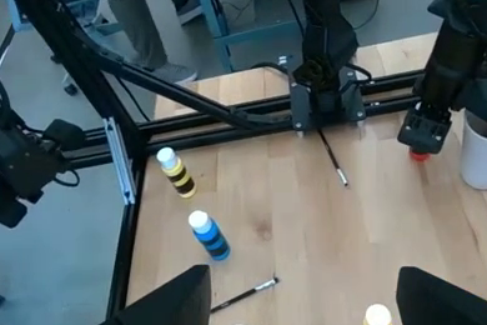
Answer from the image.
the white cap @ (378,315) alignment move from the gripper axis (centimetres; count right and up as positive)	10.6, -20.0
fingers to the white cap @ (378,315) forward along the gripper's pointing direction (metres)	0.275
